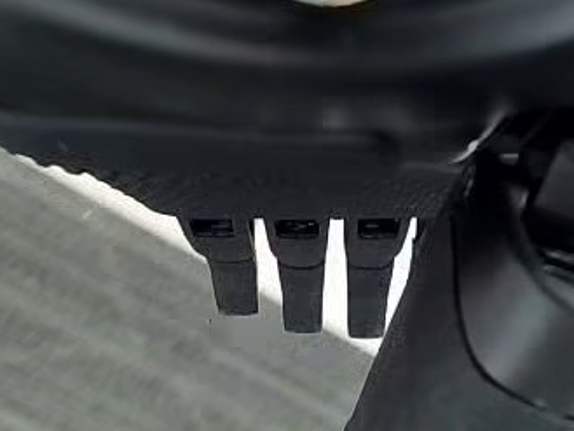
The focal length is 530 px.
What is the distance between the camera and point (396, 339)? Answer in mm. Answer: Maybe 77 millimetres.
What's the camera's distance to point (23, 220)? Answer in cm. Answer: About 66.4 centimetres.
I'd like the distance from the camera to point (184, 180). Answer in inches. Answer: Approximately 3.2 inches.
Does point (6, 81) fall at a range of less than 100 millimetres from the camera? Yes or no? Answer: Yes
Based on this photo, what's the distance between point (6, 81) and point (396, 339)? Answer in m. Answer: 0.057 metres
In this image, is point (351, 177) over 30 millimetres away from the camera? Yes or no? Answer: Yes
